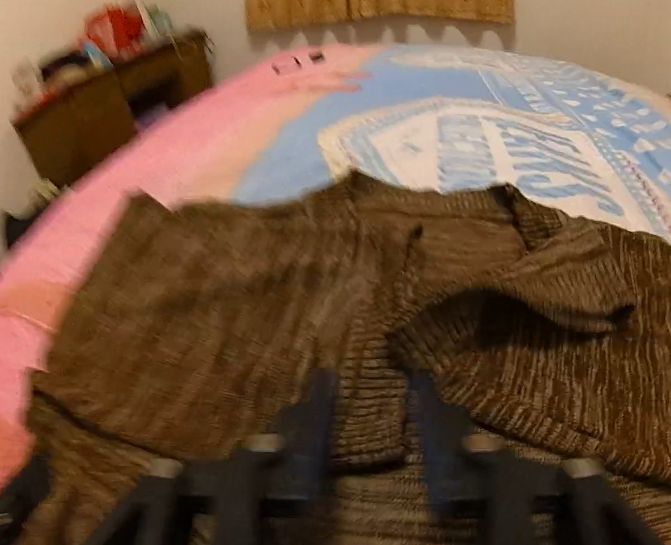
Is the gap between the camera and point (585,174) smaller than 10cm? no
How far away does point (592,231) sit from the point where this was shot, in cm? From where the picture was taken, point (592,231) is about 15.7cm away.
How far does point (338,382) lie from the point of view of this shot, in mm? In camera coordinates, point (338,382) has a depth of 123mm.
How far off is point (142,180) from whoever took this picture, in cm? From the lens, point (142,180) is about 29.9cm away.
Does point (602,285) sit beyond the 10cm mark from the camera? yes
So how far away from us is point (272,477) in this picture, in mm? Relative to the camera, point (272,477) sits at a depth of 68mm.
